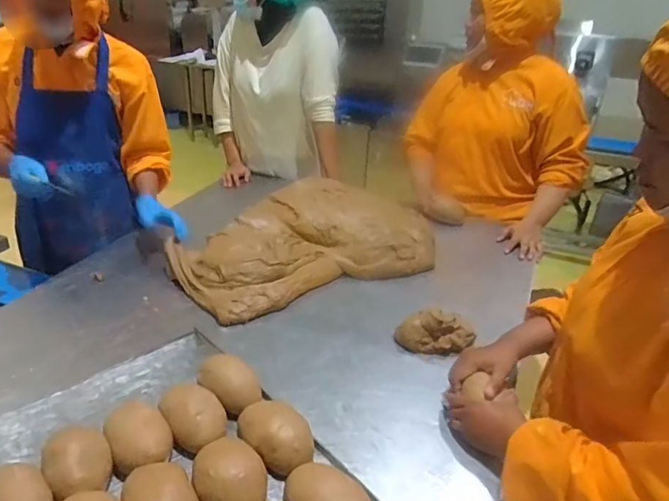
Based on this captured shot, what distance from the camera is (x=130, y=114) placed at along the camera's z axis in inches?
57.31

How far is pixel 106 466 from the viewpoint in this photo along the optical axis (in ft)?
2.467

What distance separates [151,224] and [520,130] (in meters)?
1.173

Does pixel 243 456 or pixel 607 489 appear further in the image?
pixel 243 456

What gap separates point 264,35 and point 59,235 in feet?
3.089

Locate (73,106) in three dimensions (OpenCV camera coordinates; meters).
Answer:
(-0.706, -0.391, 1.376)

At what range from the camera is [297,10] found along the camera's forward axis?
5.763 feet

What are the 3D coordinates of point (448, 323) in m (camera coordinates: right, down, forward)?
(0.231, 0.150, 1.091)

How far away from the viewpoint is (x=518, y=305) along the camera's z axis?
4.277 ft

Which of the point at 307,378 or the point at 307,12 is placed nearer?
the point at 307,378

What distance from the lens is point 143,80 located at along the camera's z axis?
4.725ft

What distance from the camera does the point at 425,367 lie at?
1050 mm

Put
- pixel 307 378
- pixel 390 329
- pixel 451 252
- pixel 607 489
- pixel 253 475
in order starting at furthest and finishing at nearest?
pixel 451 252 > pixel 390 329 > pixel 307 378 > pixel 253 475 > pixel 607 489

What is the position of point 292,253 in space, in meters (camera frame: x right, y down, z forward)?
(-0.106, 0.006, 1.305)

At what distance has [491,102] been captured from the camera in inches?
67.50

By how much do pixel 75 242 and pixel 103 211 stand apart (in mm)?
130

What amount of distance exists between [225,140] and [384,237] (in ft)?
3.031

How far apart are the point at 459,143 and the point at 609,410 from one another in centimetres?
114.5

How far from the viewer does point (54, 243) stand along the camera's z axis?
1.513 meters

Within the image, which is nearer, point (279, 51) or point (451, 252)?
point (451, 252)

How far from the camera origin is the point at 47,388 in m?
0.939

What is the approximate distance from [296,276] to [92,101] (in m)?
0.749

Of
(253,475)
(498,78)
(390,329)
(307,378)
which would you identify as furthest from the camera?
(498,78)
